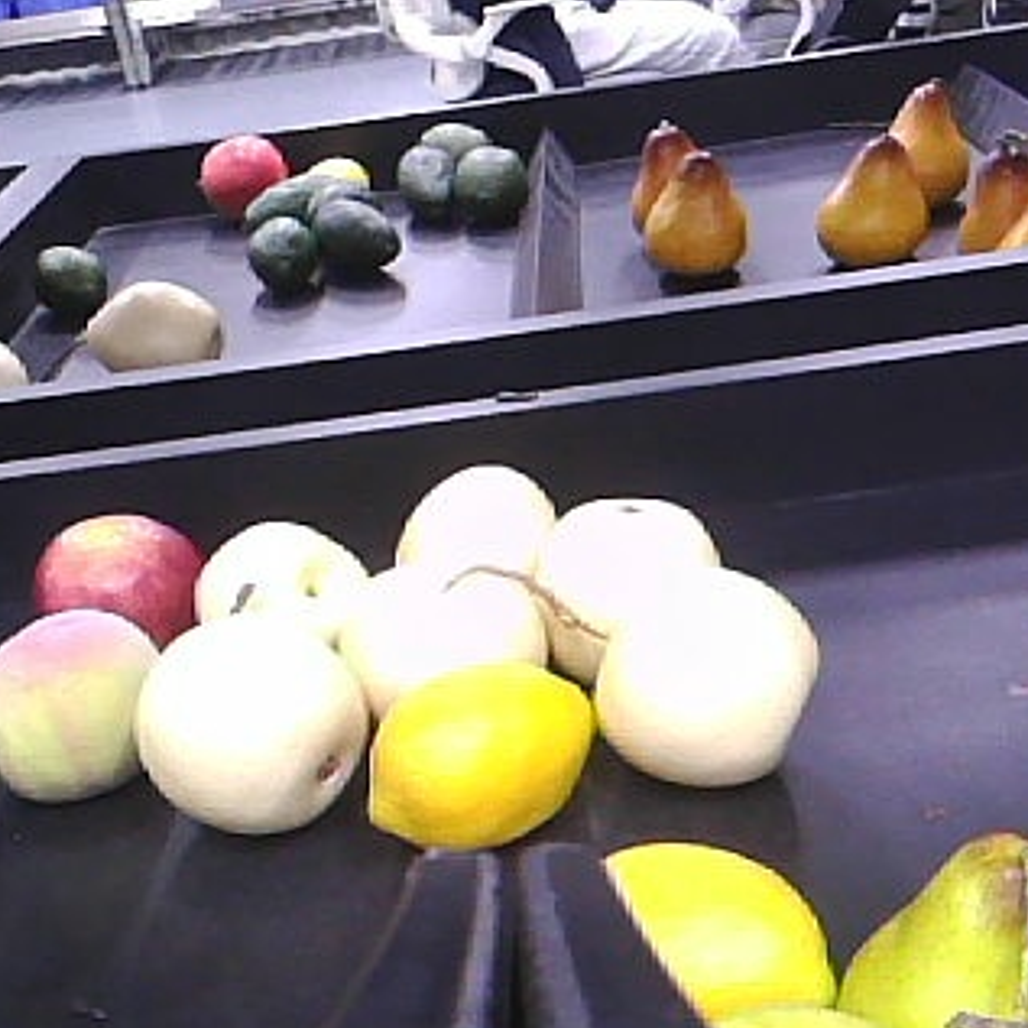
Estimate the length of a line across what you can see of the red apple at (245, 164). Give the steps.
Physical span: about 7.9 cm
Endpoints: (208, 200), (270, 142)
Apparent span = sqrt((270 - 208)^2 + (200 - 142)^2) = 85 px
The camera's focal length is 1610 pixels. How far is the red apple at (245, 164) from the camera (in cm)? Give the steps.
Depth = focal length * physical span / apparent span = 1610 * 7.9 / 85 = 149.6 cm
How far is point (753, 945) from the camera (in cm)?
44.4
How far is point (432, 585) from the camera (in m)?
0.642
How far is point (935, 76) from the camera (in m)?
1.510
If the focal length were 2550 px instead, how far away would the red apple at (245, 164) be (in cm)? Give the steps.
Depth = focal length * physical span / apparent span = 2550 * 7.9 / 85 = 237.0 cm
